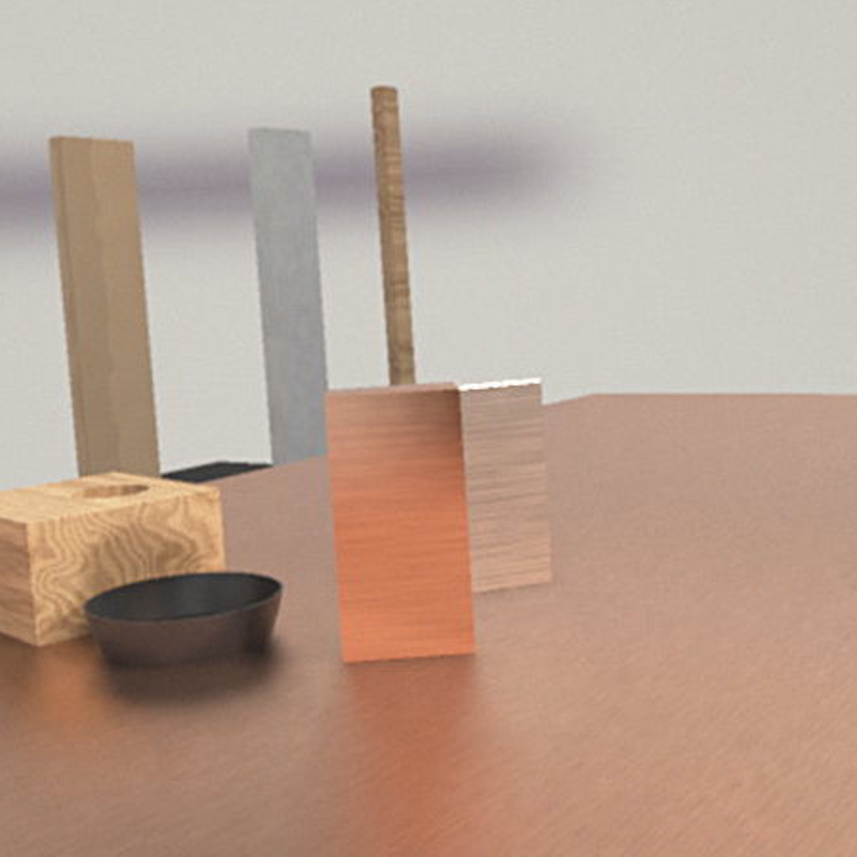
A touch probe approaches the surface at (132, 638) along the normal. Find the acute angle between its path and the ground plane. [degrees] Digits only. 16
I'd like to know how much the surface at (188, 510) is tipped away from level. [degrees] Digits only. 90
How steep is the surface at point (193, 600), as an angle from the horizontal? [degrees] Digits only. 72
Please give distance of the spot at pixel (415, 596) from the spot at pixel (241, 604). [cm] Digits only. 16.1
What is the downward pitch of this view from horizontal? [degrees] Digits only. 7
